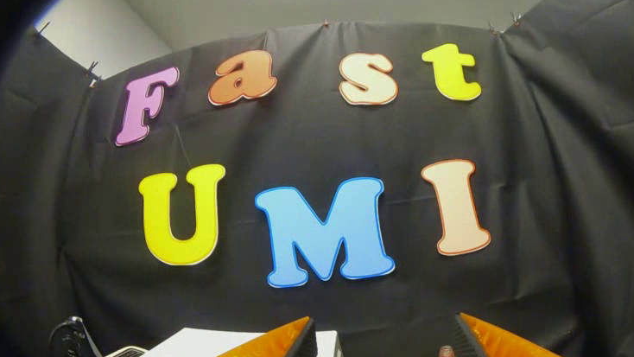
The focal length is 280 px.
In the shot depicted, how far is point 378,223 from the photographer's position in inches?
27.61

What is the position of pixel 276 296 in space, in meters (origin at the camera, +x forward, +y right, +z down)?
(0.674, -0.122, 0.349)

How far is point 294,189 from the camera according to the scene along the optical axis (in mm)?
732

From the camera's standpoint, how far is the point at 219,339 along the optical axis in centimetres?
50.1

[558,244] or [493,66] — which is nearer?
[558,244]

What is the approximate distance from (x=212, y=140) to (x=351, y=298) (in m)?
0.635

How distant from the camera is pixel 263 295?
67.6cm

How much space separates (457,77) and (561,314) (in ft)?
3.021

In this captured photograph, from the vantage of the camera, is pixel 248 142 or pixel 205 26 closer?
pixel 248 142

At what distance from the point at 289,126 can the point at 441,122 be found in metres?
0.445

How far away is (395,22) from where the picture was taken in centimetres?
84.3

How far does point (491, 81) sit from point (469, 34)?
263mm

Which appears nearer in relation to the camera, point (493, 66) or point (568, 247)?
point (568, 247)

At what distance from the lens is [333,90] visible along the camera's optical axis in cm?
78.9

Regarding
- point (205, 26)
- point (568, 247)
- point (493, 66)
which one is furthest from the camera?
point (205, 26)

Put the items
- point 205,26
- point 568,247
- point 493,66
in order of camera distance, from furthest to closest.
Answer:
point 205,26 → point 493,66 → point 568,247

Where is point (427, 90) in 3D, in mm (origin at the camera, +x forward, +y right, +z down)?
(773, 330, -323)

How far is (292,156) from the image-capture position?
0.750 m

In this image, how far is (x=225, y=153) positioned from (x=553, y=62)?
102.0cm

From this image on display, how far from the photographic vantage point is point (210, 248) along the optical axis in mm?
696

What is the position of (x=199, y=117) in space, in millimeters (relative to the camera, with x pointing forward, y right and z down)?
(786, -376, -219)

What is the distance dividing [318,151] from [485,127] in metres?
0.509

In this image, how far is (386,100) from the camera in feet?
2.536
